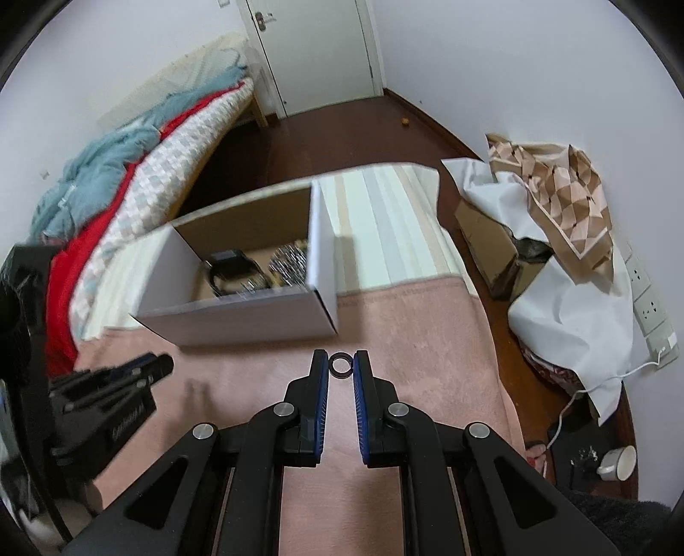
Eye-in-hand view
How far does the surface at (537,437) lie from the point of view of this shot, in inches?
About 16.8in
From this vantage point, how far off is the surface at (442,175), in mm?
About 1016mm
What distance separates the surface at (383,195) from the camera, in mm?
About 306mm
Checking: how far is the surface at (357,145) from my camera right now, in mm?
About 1298mm
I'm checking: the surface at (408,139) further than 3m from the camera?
No
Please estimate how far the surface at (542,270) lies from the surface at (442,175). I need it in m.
About 0.708m
